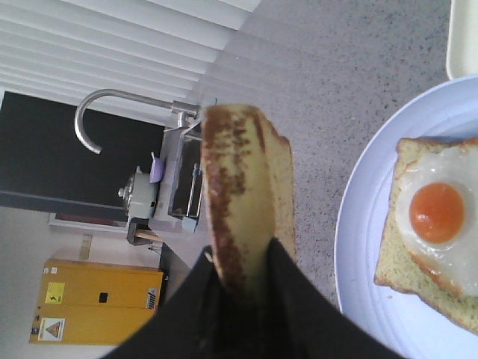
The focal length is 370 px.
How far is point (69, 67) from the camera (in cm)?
143.7
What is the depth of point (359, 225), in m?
0.32
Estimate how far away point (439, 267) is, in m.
0.23
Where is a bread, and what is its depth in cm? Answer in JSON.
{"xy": [246, 156], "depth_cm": 10.1}
